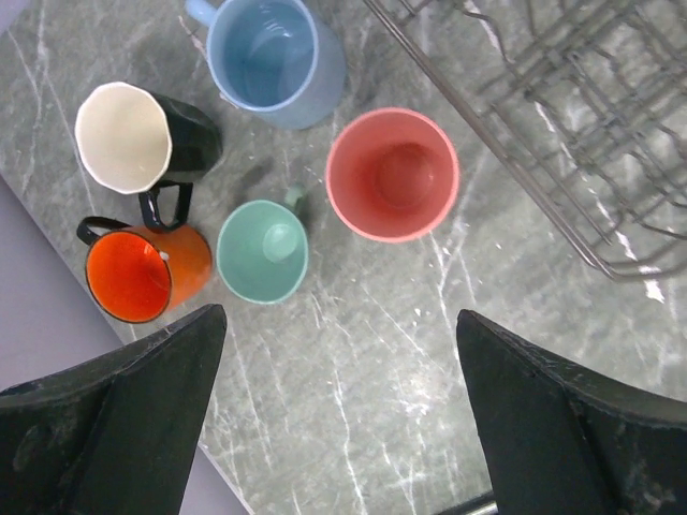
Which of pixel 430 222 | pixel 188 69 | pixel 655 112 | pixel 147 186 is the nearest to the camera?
pixel 430 222

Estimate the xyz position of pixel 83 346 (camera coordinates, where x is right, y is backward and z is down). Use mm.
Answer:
(-301, -484, 100)

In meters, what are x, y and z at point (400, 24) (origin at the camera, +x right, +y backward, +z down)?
(0.052, -0.373, -0.211)

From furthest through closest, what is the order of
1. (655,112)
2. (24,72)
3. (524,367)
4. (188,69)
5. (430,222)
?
(24,72), (188,69), (655,112), (430,222), (524,367)

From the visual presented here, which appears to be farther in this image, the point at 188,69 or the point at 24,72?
the point at 24,72

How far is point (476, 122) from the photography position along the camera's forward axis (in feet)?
1.082

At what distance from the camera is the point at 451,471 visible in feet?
1.488

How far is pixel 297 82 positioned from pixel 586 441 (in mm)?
393

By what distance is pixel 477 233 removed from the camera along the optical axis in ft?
1.307

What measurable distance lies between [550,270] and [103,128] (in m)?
0.412

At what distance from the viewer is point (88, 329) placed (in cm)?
50.1

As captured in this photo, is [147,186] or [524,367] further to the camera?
[147,186]

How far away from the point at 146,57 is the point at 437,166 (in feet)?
1.027

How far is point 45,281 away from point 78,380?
510mm

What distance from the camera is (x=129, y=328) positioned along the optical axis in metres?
0.493

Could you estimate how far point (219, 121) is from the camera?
423 mm

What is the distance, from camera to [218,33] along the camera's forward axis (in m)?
0.328

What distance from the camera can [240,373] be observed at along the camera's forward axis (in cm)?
47.7

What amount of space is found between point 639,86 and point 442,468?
1.353 ft

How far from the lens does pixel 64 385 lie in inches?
2.99

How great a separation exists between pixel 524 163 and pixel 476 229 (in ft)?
0.236

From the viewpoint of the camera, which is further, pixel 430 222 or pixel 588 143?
pixel 588 143

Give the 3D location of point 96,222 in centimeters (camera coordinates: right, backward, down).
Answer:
(-23.7, -40.1, -3.6)
